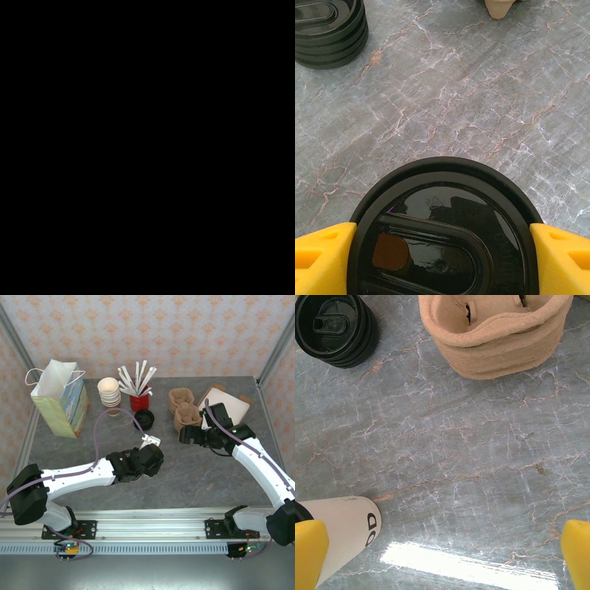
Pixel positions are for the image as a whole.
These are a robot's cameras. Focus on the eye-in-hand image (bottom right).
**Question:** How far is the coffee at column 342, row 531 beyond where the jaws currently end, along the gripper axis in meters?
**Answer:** 0.098

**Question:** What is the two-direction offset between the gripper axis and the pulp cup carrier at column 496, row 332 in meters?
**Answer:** 0.034 to the right, 0.067 up

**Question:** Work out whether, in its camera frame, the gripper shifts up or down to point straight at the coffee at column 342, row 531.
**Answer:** down

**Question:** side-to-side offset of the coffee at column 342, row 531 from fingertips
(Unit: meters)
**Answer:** 0.097 to the left

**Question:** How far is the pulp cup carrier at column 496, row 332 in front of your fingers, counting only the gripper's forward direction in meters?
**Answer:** 0.102

